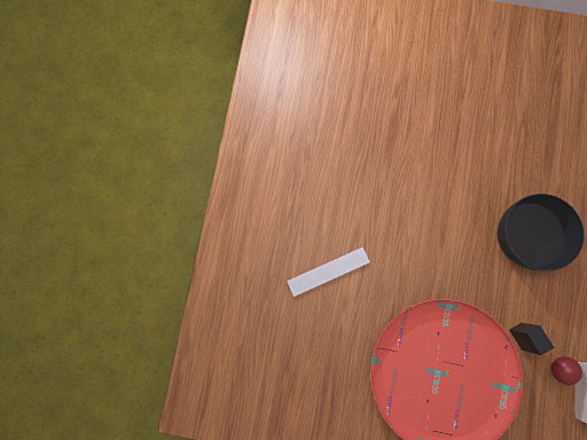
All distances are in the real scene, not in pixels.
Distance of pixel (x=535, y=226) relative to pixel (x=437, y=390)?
29.9 cm

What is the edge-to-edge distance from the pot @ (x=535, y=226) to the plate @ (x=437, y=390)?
8.9 cm

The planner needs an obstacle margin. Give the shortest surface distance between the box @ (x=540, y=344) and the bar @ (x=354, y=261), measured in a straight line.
23.5 cm

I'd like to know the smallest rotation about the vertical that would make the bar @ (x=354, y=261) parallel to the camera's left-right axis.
24 deg

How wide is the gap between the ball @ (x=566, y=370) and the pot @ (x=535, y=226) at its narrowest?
12.8 cm

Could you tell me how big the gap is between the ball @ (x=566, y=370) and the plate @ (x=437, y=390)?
4.6 cm

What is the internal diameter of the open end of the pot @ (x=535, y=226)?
11.3 cm

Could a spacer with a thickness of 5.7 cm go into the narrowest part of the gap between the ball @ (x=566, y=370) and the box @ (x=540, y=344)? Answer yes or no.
no

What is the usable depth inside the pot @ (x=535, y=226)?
4.0 cm

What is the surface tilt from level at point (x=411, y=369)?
0 deg

